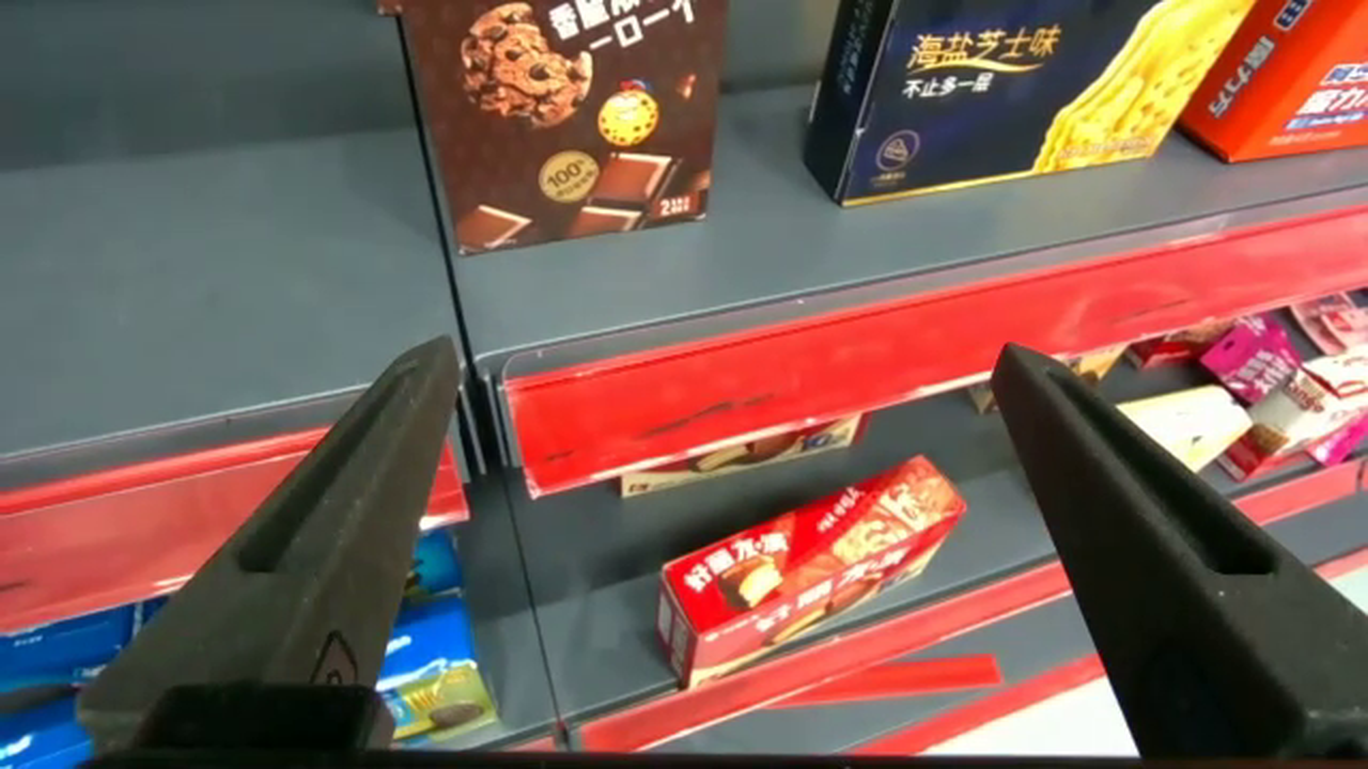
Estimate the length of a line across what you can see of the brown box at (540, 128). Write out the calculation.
Physical span ≈ 8.0 cm
Edges: (428, 128), (712, 128)
Span in the image = 712 - 428 = 284 px
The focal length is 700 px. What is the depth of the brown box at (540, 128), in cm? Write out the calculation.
Distance = focal length * physical span / span in the image = 700 * 8.0 / 284 = 19.7 cm
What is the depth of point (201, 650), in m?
0.066
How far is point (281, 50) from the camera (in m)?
0.286
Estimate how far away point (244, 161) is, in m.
0.242
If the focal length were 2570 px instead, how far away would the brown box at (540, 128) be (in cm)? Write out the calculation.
Distance = focal length * physical span / span in the image = 2570 * 8.0 / 284 = 72.4 cm
